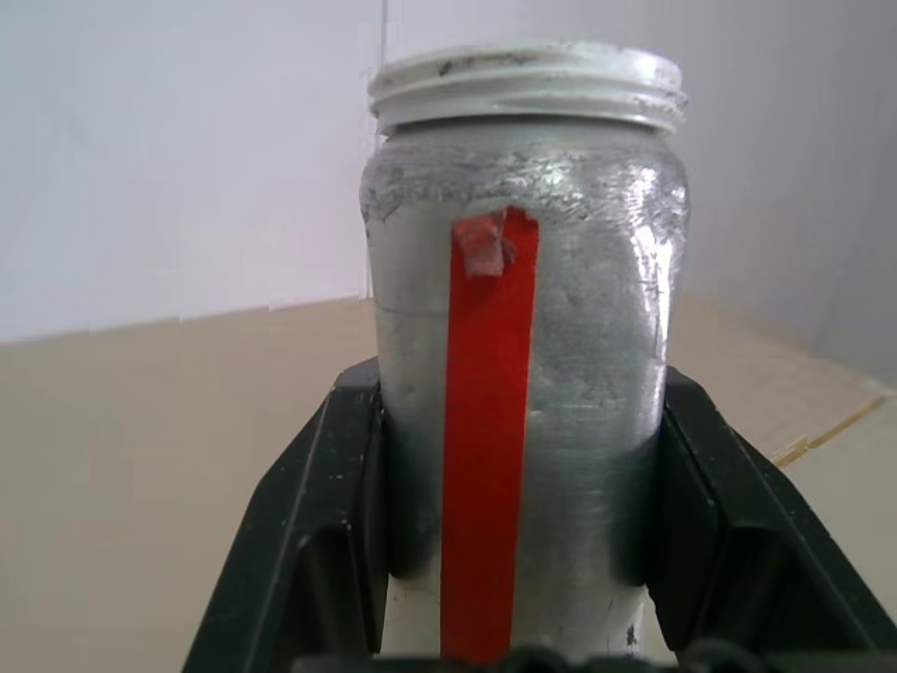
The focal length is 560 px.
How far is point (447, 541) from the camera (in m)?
0.067
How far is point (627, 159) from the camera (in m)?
0.061
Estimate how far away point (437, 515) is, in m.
0.070
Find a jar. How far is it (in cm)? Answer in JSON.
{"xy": [524, 380], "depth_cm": 6.2}
